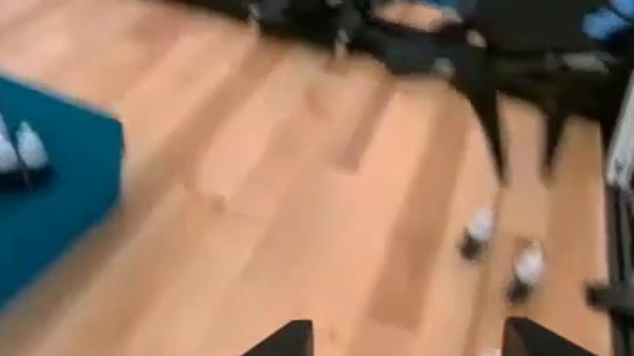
**In photo terms, if a rope tied to the small bottle at column 476, row 234 is pulled leftwards, does the small bottle at column 476, row 234 move away from the centre or toward the centre?**
toward the centre

**Going sideways from the right border of the picture to the white cap at column 29, row 148, would the path cross the small bottle at column 476, row 234's horizontal position?**
yes

